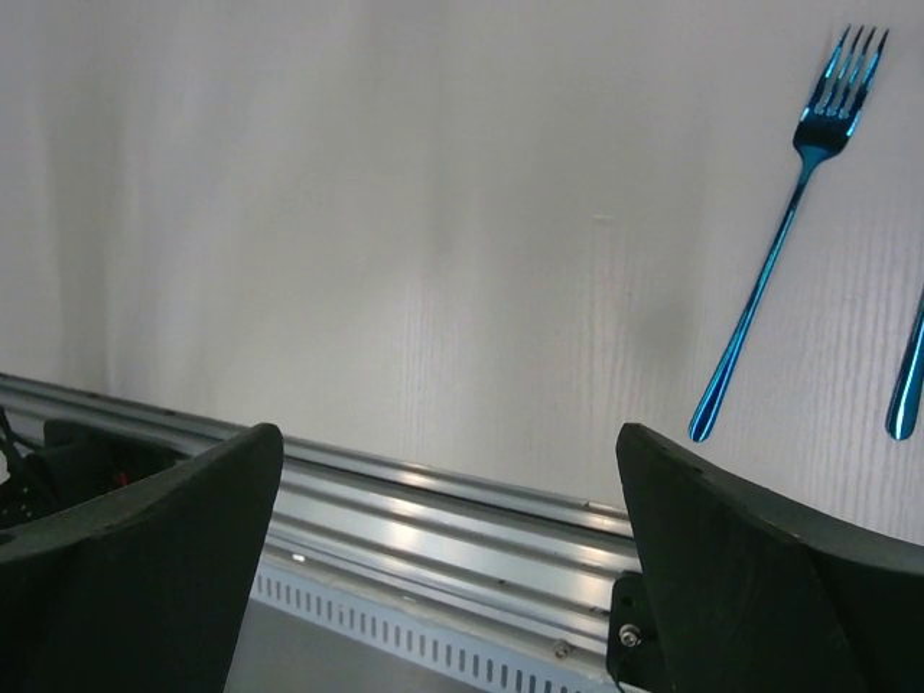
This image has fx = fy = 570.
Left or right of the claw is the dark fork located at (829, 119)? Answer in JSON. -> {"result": "right"}
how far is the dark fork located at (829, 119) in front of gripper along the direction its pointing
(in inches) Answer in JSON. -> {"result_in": 7.1}
